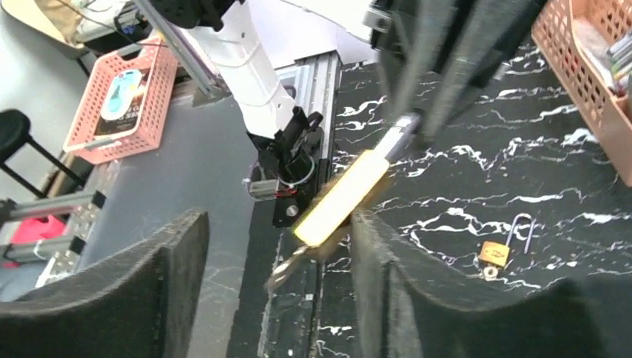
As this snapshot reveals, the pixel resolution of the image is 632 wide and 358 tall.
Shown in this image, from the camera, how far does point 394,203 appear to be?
63.5 centimetres

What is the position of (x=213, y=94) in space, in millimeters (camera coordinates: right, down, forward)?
(-233, -192, 972)

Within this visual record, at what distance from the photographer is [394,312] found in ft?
0.291

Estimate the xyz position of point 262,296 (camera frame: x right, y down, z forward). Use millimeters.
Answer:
(-77, 168, 624)

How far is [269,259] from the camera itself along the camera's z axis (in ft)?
2.156

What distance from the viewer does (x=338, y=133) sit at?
2.500 ft

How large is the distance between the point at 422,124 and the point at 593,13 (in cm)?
67.9

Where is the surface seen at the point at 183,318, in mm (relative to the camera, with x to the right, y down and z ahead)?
(-36, 38, 119)

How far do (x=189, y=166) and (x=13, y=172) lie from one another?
1545 millimetres

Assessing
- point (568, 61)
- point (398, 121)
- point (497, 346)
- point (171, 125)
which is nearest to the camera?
point (497, 346)

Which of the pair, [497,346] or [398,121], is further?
[398,121]

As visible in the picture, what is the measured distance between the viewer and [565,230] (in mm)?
527

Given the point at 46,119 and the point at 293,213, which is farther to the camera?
the point at 46,119

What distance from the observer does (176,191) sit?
0.832 meters

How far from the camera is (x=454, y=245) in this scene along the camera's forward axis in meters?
0.566

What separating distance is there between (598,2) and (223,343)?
0.742 m

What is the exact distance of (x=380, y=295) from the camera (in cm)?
10.4

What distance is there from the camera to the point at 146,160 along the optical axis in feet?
3.045

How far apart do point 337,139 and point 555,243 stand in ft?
1.206

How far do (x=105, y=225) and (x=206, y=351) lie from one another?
395mm

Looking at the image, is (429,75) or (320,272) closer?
(429,75)

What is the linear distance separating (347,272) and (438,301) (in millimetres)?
542

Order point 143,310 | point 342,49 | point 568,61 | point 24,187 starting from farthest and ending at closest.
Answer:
point 24,187, point 342,49, point 568,61, point 143,310
